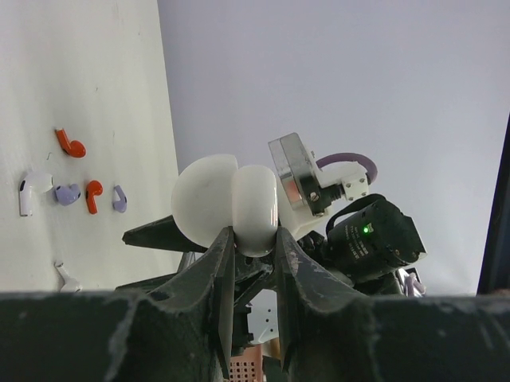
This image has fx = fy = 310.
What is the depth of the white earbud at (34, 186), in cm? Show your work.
Physical size ≈ 2.7 cm
Edges: (20, 206), (45, 173)
Size in the image = √((45 - 20)² + (206 - 173)²) = 41 px
Depth = focal length · physical size / size in the image = 310 · 2.7 / 41 = 20.4 cm
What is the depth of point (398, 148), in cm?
86.3
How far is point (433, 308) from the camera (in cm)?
3.4
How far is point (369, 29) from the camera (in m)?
0.766
